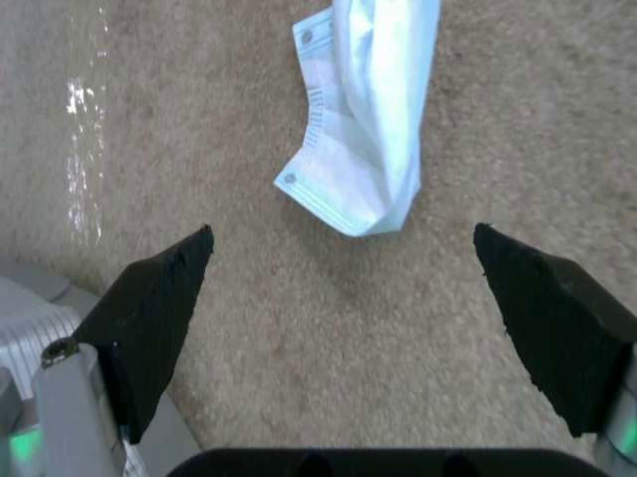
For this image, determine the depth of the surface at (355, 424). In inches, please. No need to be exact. roughly 8 in
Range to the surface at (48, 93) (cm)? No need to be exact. roughly 28 cm
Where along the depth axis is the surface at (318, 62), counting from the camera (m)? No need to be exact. roughly 0.20 m
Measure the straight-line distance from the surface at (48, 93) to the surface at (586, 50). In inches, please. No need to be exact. roughly 15 in
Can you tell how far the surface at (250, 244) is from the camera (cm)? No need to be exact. roughly 22 cm
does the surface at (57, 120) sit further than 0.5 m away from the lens no
